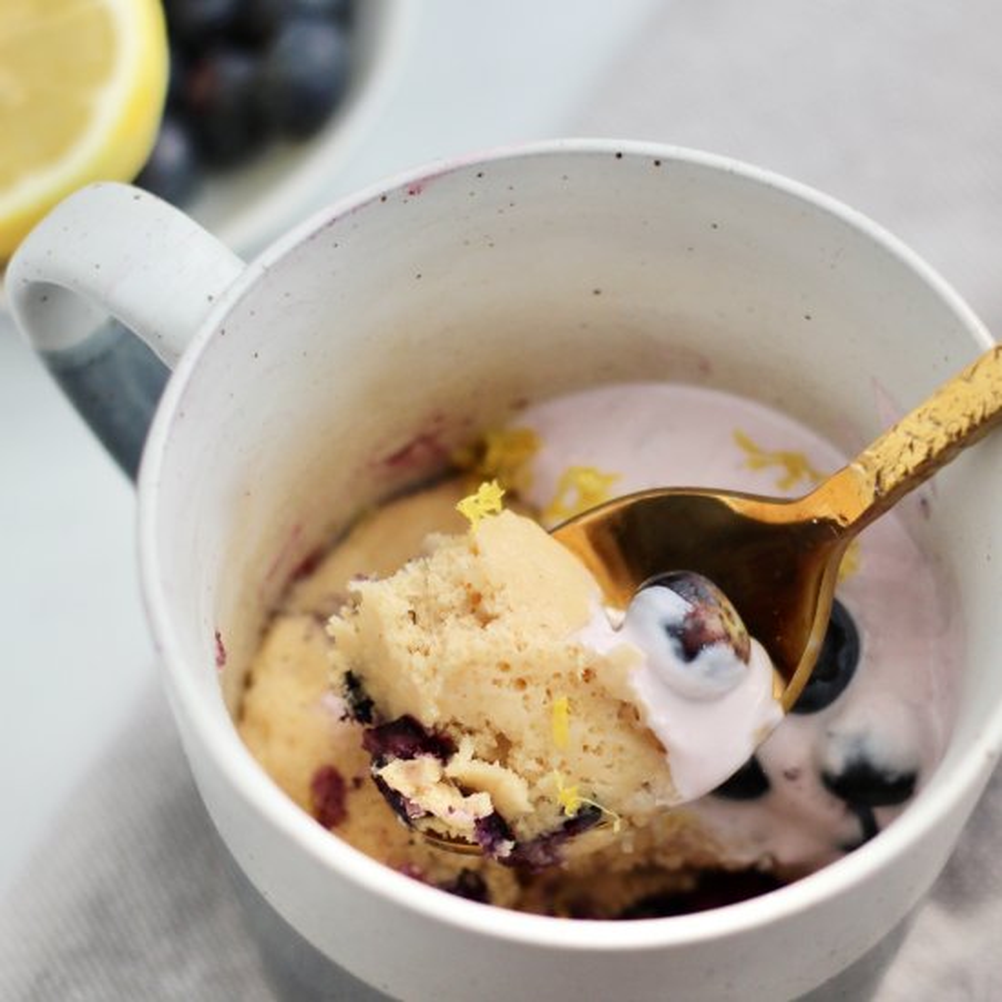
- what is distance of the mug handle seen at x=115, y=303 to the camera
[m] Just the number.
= 0.253
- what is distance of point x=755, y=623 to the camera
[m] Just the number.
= 0.269
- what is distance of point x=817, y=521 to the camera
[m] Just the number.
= 0.264
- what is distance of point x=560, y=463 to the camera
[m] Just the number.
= 0.294
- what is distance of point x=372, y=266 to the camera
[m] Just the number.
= 0.265
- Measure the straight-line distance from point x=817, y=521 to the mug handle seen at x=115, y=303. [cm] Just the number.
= 8.2
